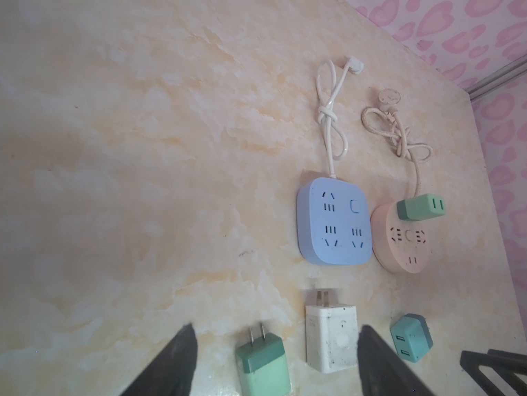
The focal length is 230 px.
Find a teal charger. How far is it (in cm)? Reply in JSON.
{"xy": [411, 334], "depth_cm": 30.4}
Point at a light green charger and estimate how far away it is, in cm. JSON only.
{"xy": [264, 377], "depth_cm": 20.3}
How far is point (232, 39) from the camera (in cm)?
30.2
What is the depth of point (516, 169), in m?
0.612
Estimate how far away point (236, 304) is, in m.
0.231
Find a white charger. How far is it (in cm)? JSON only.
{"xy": [333, 334], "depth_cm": 24.0}
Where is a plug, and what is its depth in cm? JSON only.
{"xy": [422, 207], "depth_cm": 30.9}
